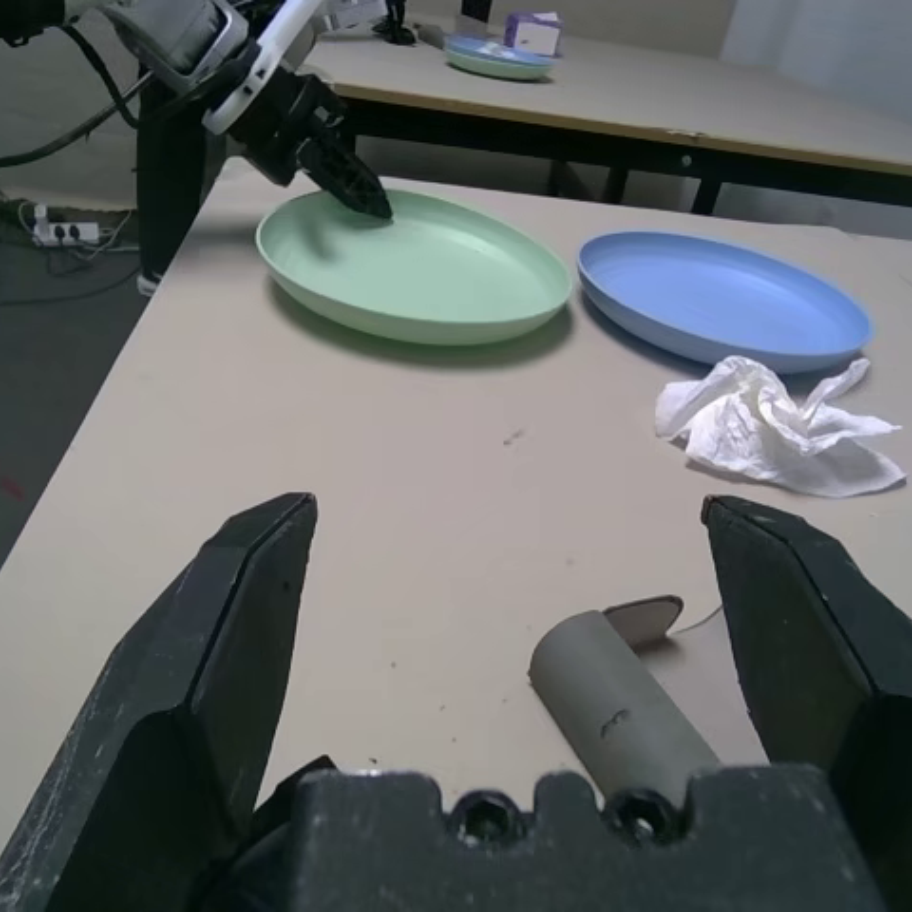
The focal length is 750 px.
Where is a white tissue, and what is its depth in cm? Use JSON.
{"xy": [736, 418], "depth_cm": 35.5}
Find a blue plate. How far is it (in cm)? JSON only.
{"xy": [702, 299], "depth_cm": 51.7}
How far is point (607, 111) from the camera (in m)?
1.13
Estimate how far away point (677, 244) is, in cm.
56.7
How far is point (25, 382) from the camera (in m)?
1.58
